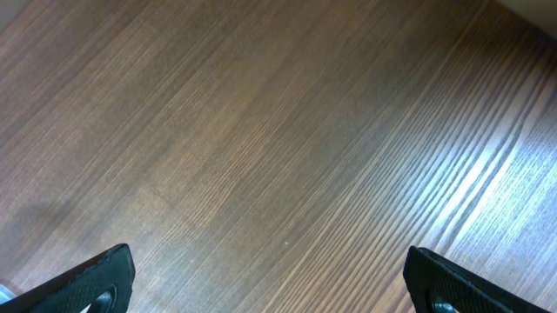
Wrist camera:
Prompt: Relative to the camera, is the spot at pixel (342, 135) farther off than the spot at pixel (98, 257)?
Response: yes

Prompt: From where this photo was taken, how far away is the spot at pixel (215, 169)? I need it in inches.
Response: 14.4 inches

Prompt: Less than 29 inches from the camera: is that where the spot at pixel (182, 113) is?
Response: yes

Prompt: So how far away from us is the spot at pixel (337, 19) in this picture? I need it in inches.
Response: 15.5 inches

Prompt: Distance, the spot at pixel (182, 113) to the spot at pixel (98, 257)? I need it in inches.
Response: 12.6 inches

